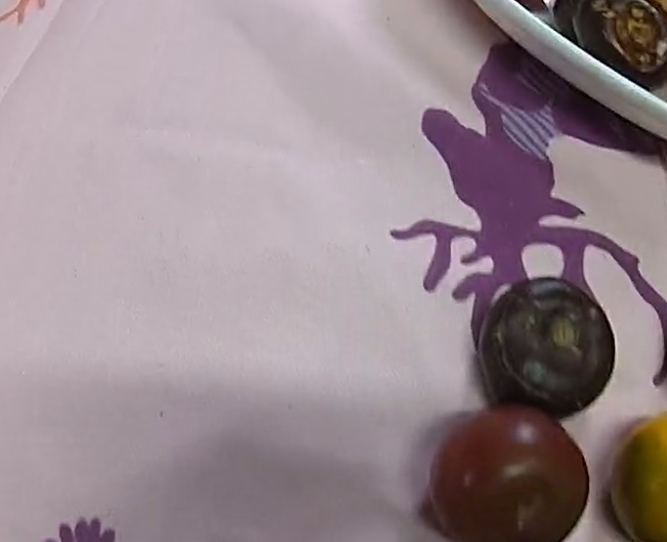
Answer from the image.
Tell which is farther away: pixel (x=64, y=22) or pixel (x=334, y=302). Pixel (x=64, y=22).
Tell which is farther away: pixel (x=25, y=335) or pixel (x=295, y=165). Pixel (x=295, y=165).
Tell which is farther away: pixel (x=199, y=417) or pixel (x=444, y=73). Pixel (x=444, y=73).
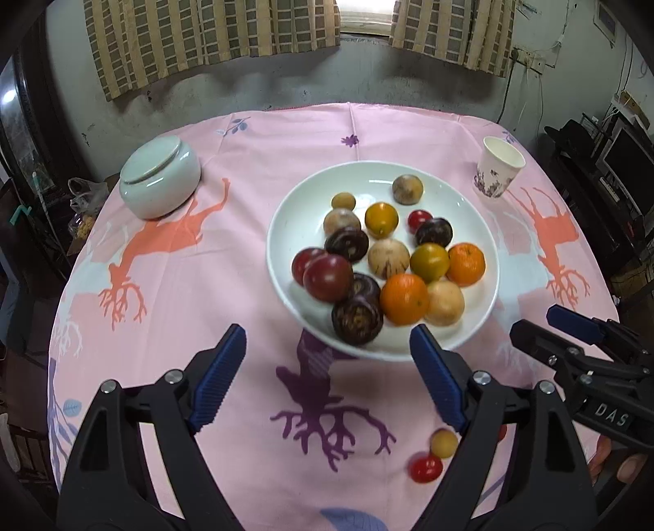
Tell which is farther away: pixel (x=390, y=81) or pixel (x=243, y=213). Pixel (x=390, y=81).
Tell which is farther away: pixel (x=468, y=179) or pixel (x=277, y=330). Pixel (x=468, y=179).
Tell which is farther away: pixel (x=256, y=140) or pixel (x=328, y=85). Pixel (x=328, y=85).
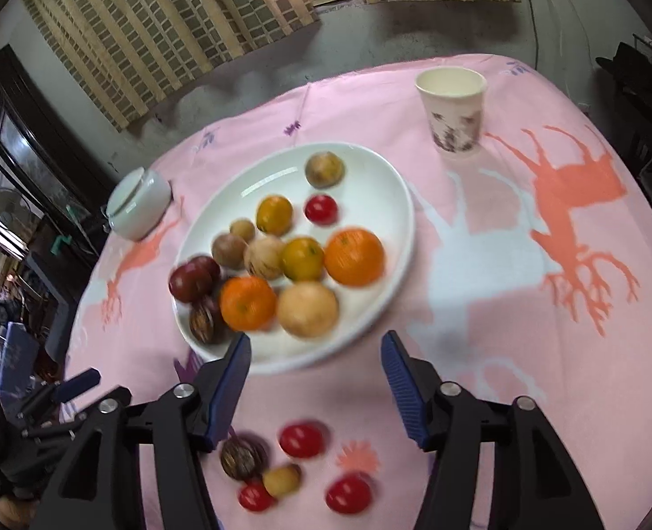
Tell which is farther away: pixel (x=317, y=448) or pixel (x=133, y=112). Pixel (x=133, y=112).
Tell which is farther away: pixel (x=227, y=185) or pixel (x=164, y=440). Pixel (x=227, y=185).
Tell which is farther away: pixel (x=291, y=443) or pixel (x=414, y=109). Pixel (x=414, y=109).
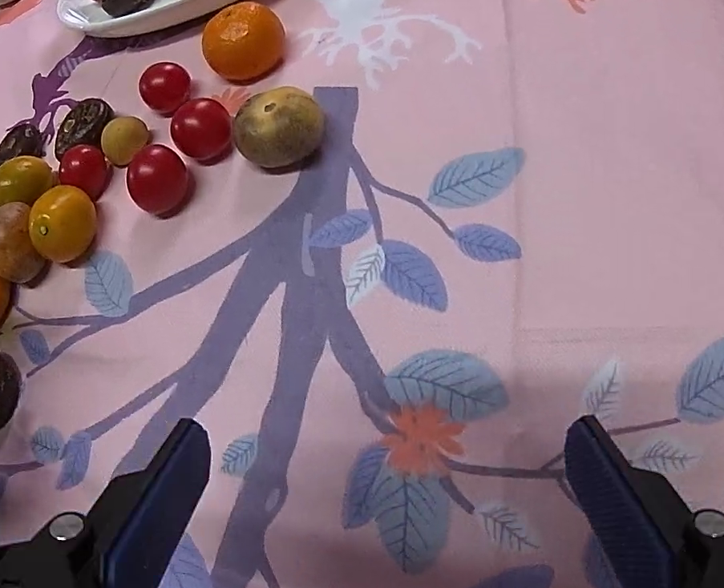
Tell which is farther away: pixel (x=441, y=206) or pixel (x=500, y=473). Pixel (x=441, y=206).
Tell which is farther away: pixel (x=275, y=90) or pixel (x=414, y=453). Pixel (x=275, y=90).
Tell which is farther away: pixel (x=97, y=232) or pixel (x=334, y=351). Pixel (x=97, y=232).
